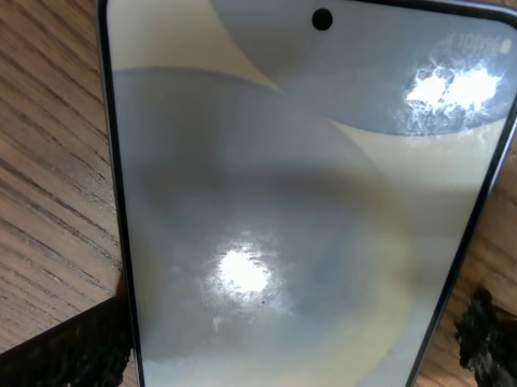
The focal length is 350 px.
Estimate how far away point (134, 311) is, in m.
0.09
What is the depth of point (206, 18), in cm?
6.3
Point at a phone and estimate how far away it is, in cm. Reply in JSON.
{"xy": [313, 116], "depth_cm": 7.0}
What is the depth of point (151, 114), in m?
0.07
